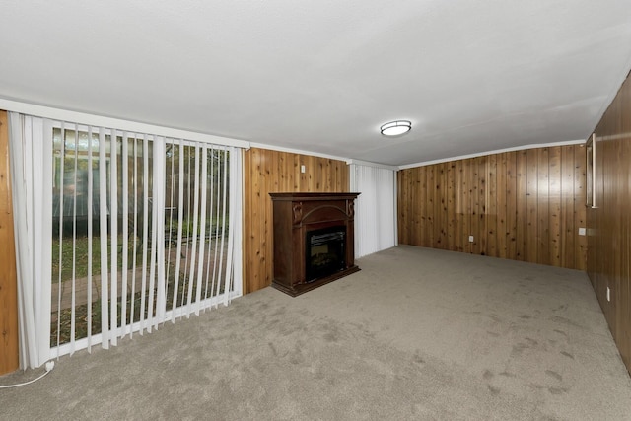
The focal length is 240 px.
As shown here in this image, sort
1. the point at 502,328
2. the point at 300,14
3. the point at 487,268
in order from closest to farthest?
the point at 300,14 → the point at 502,328 → the point at 487,268

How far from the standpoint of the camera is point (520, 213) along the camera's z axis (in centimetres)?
457

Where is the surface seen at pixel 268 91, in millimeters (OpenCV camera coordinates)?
(-368, -939, 1886)

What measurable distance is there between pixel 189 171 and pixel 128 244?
98cm

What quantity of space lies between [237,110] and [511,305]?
3.71m

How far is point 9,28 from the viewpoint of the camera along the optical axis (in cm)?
112

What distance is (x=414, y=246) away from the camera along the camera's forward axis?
6.21 meters

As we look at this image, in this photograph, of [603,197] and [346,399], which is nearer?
[346,399]

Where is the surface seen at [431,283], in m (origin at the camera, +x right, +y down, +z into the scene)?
(1.74, 1.10, 3.60)

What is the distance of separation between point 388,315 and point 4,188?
11.9 ft

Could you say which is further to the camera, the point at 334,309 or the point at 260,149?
the point at 260,149

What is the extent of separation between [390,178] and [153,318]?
569cm

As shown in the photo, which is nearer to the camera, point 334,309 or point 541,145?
point 334,309

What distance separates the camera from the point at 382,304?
297 cm

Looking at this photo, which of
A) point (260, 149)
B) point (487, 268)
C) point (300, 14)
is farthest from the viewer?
point (487, 268)

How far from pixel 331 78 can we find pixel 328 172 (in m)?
3.00

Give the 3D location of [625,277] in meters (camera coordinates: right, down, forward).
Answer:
(2.41, 0.52, 1.86)

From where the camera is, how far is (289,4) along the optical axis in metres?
1.04

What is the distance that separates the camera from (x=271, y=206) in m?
3.75

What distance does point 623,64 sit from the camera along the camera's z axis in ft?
5.29

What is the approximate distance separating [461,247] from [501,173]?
1.77m

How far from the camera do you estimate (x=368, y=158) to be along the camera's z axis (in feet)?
16.7

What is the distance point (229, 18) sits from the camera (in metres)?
1.11
